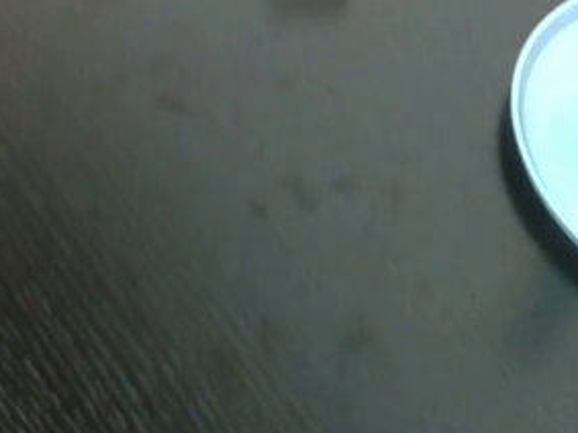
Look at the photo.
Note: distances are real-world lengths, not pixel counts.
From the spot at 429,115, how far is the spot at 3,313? about 18 centimetres
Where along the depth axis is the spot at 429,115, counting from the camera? about 50 centimetres
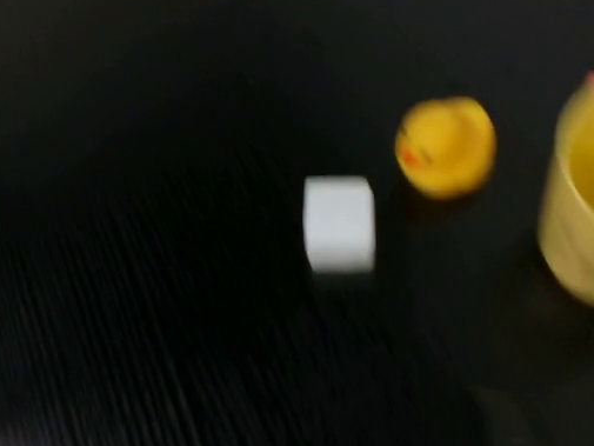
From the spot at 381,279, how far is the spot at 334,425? about 8 centimetres
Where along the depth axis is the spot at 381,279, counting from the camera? about 36 centimetres
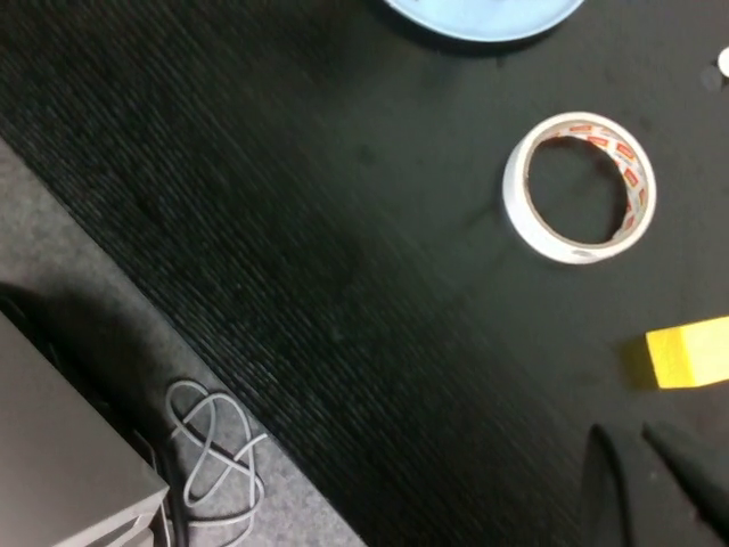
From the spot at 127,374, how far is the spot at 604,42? about 76 centimetres
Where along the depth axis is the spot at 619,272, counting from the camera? about 43 centimetres
